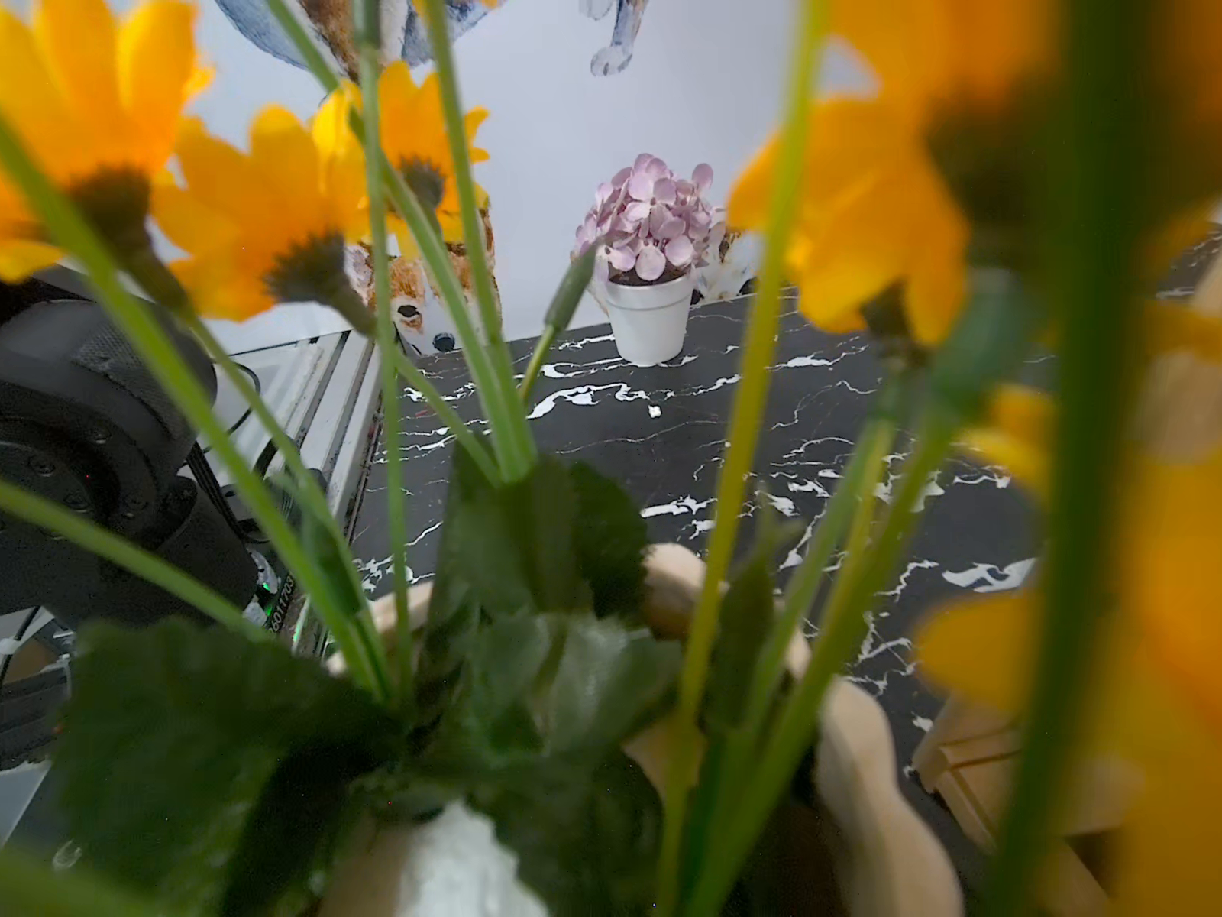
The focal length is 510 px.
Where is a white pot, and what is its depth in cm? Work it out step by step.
Position in the image: (644, 310)
Endpoints: (645, 286), (656, 364)
Size in pixels = sqrt((656 - 645)^2 + (364 - 286)^2) = 79 px
Physical size: about 5.4 cm
Depth = focal length * physical size / size in pixels = 510 * 5.4 / 79 = 34.9 cm
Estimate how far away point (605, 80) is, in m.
0.41
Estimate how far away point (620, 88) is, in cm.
40.9
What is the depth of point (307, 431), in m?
0.37
